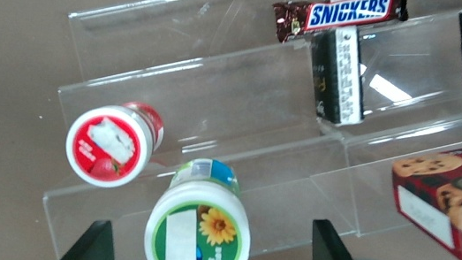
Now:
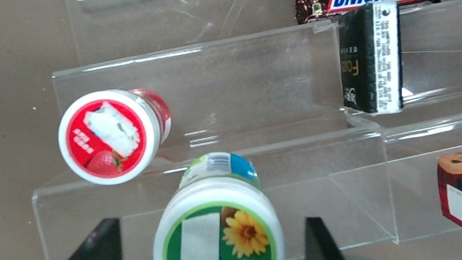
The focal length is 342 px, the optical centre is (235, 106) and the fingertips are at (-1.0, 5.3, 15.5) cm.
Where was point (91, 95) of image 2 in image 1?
[93, 112]
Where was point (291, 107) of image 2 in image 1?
[270, 117]
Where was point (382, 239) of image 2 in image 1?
[347, 233]
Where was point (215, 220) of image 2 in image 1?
[193, 215]
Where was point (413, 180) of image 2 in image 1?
[376, 182]
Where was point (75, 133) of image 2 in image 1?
[80, 143]
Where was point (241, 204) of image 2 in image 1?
[214, 203]
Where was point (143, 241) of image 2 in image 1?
[139, 235]
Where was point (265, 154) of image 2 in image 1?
[244, 160]
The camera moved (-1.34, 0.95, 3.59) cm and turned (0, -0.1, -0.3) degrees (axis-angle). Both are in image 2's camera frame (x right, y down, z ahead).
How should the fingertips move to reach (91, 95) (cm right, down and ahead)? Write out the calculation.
Same point in image 1: (93, 112)
Lens distortion: small
With the camera's turn undone = (93, 112) rotated by (0, 0.1, 0.3) degrees = (94, 111)
Disparity in y = 111 - 95 = 16 px
Pixels from centre = 111 - 106 = 5 px
Depth = (focal length * move down - pixels from centre * move ahead) / disparity = (342 * 0.95 - 5 * 3.59) / 16 = (324.9 - 17.95) / 16 = 306.95 / 16 = 19.2 cm
Right of the camera = (x - centre x) * depth / focal length = (91 - 235) * 19.2 / 342 = -8.1 cm
Down from the camera = (y - centre y) * depth / focal length = (95 - 106) * 19.2 / 342 = -0.6 cm
Offset = (right, down, depth) - fingertips = (-8.1, -0.6, 19.2) - (-1.0, 5.3, 15.5) = (-7.1, -5.9, 3.7) cm
Between the fingers? no
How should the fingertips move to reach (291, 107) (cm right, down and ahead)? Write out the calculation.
Same point in image 1: (270, 117)
Lens distortion: small
With the camera's turn undone = (270, 117) rotated by (0, 0.1, 0.3) degrees = (271, 117)
Disparity in x = 271 - 291 = -20 px
Pixels from centre = 271 - 235 = 36 px
Depth = (focal length * move right - pixels from centre * move ahead) / disparity = (342 * (-1.34) - 36 * 3.59) / (-20) = (-458.28 - 129.24) / (-20) = -587.52 / (-20) = 29.4 cm
Right of the camera = (x - centre x) * depth / focal length = (291 - 235) * 29.4 / 342 = 4.8 cm
Down from the camera = (y - centre y) * depth / focal length = (107 - 106) * 29.4 / 342 = 0.1 cm
Offset = (right, down, depth) - fingertips = (4.8, 0.1, 29.4) - (-1.0, 5.3, 15.5) = (5.8, -5.2, 13.9) cm
Between the fingers? no
